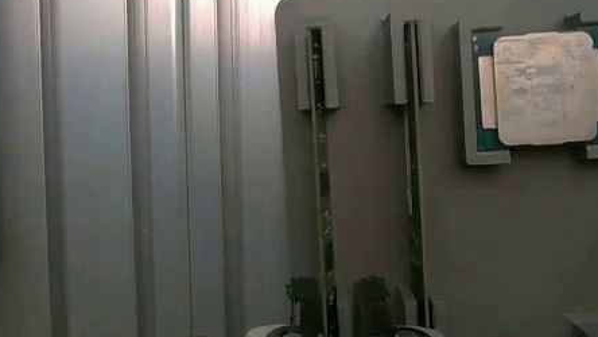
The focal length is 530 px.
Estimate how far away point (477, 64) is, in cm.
20.8
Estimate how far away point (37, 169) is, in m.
0.23
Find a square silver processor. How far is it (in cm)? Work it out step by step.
Pixel: (548, 73)
Endpoints: (548, 32), (551, 143)
Apparent size = sqrt((551 - 548)^2 + (143 - 32)^2) = 111 px
True size: about 4.3 cm
Depth = focal length * true size / apparent size = 530 * 4.3 / 111 = 20.5 cm
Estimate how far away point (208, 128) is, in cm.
23.2
